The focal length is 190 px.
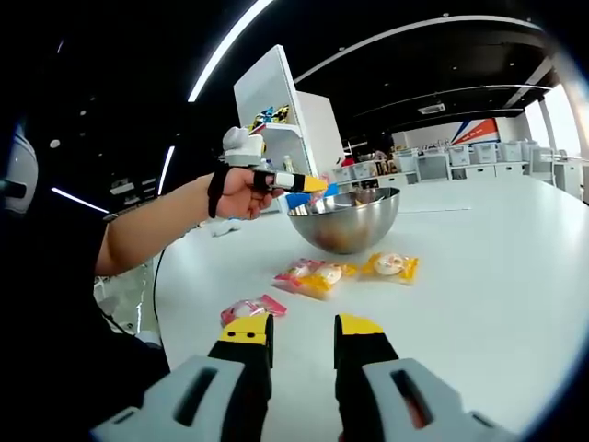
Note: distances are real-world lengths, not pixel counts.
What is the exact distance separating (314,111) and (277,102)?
213.4cm

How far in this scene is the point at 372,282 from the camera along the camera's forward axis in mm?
221

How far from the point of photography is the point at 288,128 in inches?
45.36

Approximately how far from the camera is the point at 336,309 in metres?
0.191

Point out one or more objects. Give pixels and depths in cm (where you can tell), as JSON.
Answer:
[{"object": "yellow packet", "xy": [391, 265], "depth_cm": 21.6}, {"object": "table", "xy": [479, 267]}, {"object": "pink packet", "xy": [251, 310]}]

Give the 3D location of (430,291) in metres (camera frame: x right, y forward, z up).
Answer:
(0.135, 0.165, -0.074)

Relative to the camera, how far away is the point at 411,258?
22.4 centimetres

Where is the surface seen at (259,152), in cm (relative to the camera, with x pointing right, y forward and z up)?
(-7.3, 31.1, 11.8)

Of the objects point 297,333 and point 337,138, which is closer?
point 297,333

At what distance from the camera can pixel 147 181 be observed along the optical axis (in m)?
4.982

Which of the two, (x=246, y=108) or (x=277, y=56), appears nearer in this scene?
(x=277, y=56)

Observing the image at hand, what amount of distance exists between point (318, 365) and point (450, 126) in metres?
8.142

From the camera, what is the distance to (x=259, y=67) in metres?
1.271

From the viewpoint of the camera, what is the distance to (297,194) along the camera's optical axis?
1.040 m

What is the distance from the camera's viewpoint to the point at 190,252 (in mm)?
645

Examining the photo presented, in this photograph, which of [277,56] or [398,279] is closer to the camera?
[398,279]

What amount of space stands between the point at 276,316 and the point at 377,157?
2.726m

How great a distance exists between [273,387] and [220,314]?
0.145 metres
